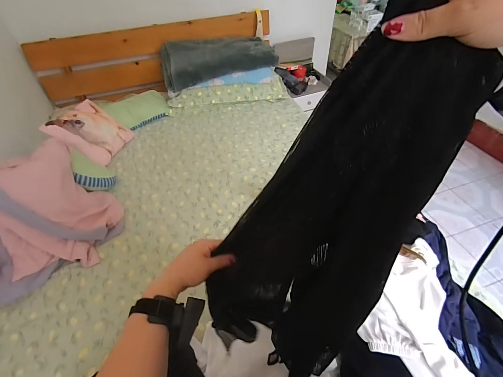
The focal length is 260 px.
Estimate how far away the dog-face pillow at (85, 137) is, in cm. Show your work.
Opposite edges: (44, 124), (110, 162)
Physical size ≈ 37.4 cm
Size in pixels = √((110 − 44)² + (162 − 124)²) = 76 px
Depth = focal length × physical size ÷ size in pixels = 260 × 37.4 ÷ 76 = 127.9 cm
